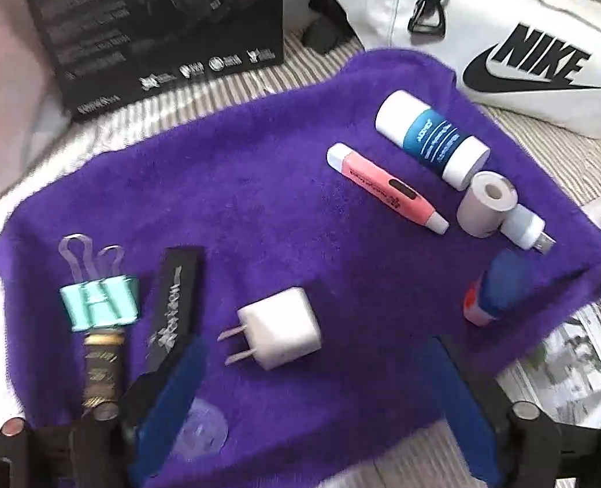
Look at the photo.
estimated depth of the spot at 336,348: 6.7 inches.
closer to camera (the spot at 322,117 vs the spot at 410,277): The spot at 410,277.
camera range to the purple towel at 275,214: 8.4 inches.
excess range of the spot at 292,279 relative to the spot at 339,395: 1.3 inches.
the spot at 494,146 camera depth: 8.5 inches.
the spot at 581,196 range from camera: 9.0 inches.
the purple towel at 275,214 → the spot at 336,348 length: 3.4 inches.
